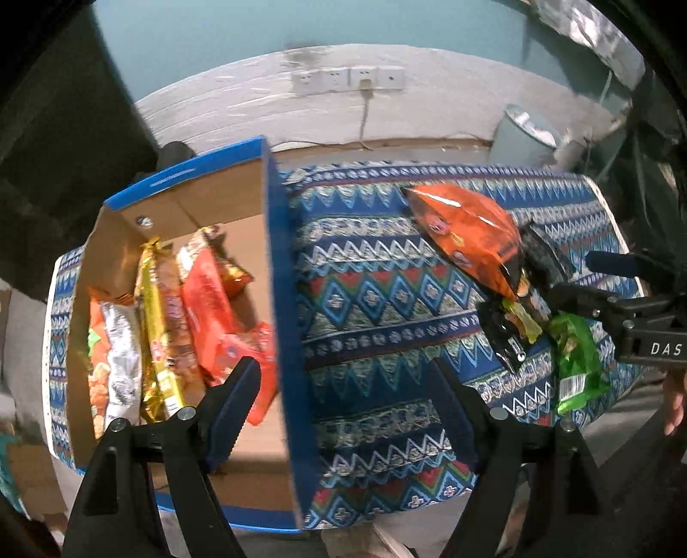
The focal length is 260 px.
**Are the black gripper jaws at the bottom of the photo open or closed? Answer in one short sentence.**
The gripper jaws are open.

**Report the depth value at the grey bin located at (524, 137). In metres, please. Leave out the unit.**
0.580

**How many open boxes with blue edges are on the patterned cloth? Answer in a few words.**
One box

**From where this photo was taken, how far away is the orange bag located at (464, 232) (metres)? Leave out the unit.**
0.240

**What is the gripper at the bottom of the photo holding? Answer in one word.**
Nothing

